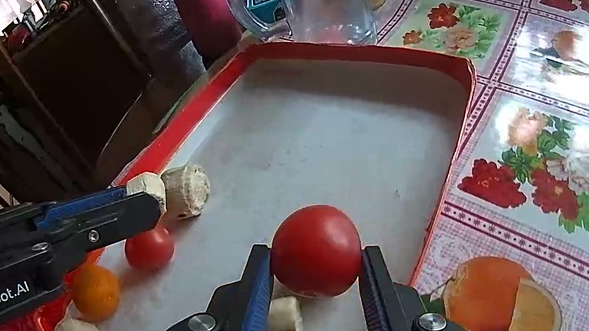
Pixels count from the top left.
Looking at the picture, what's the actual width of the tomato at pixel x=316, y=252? Probably around 1.2 inches.
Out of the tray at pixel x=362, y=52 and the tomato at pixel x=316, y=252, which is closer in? I'd say the tomato.
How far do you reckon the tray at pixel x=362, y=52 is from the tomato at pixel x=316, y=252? That's roughly 7.9 inches.
